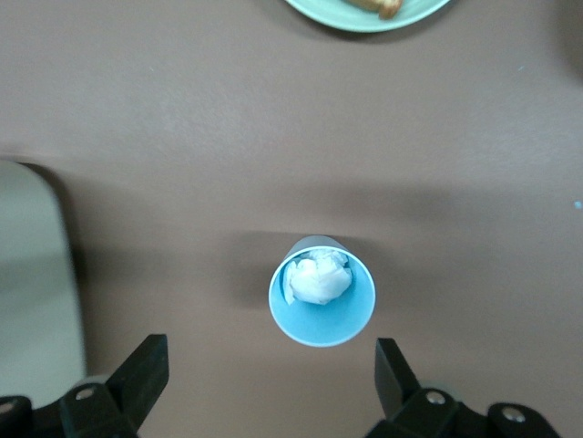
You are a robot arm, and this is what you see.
Q: If you measured straight from the spot at column 56, row 176 to the spot at column 452, row 337 with a ruler, what would you get? A rough figure will do. Use a full sentence.
A: The 3D distance between the spot at column 56, row 176 and the spot at column 452, row 337 comes to 41 cm.
Q: If you measured straight from the spot at column 298, row 257 to the spot at column 562, row 363 with a ruler, what would you get? A rough figure will do. Use a full sentence.
A: The 3D distance between the spot at column 298, row 257 and the spot at column 562, row 363 comes to 29 cm.
Q: If you measured straight from the spot at column 33, row 372 to the spot at column 263, row 196 with a ruler, what would you get? A rough figure will do. Use a full sentence.
A: The 3D distance between the spot at column 33, row 372 and the spot at column 263, row 196 comes to 23 cm.
Q: For this image, determine the depth of the spot at column 33, row 372. A rough figure will do. Use a full sentence.
A: The estimated depth of the spot at column 33, row 372 from the camera is 27 cm.
Q: Determine whether the spot at column 562, row 363 is positioned at a distance of less than 50 cm from the camera. (yes/no)
A: yes
